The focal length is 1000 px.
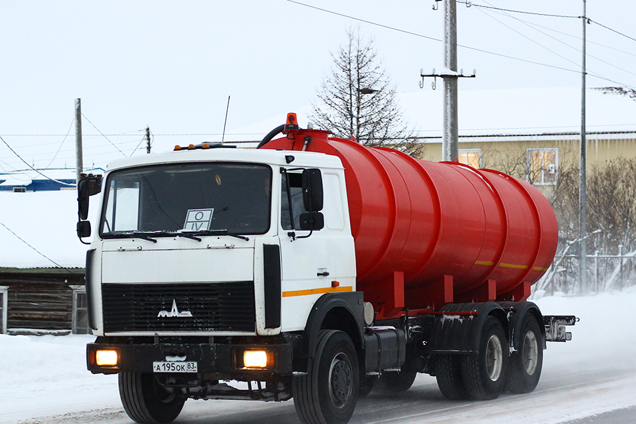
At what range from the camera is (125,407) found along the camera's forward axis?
10.1 m

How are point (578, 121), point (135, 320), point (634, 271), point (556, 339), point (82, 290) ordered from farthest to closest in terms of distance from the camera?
point (578, 121)
point (634, 271)
point (82, 290)
point (556, 339)
point (135, 320)

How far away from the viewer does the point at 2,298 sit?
3117 centimetres

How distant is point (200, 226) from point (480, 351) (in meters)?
4.57

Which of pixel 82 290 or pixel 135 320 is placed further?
pixel 82 290

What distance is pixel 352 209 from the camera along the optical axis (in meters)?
10.2

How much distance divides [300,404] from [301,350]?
56 centimetres

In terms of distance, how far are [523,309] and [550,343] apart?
6.97 meters

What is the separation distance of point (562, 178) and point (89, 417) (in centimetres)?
3632

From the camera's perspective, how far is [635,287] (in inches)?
1382

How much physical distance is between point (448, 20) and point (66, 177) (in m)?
40.6

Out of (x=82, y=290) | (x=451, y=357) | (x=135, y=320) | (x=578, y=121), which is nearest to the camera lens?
(x=135, y=320)

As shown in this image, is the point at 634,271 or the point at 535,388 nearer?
the point at 535,388

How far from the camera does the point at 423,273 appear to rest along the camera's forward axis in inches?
464

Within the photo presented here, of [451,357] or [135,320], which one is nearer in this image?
[135,320]

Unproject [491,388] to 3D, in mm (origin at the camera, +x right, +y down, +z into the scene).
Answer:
(2160, 2206, 12395)

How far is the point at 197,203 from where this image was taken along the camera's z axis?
30.2 feet

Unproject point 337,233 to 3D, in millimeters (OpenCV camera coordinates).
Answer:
(188, 212, 9859)

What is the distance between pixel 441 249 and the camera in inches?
461

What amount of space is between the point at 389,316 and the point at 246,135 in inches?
1659

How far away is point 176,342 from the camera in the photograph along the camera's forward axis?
29.6 ft

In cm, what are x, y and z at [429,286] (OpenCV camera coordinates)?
(139, 92, 1242)

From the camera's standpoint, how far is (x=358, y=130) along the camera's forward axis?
3211 cm
